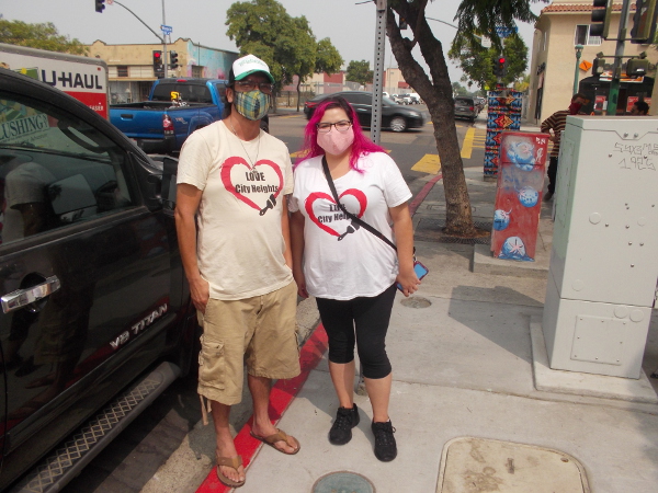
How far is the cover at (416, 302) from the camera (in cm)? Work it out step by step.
Endpoints: (400, 303), (431, 301)
Real size ≈ 25.4 cm
Size in the image = √((431 - 400)² + (303 - 301)²) = 31 px
Focal length ≈ 550 px
Depth = focal length × real size / size in the image = 550 × 25.4 / 31 = 450.6 cm
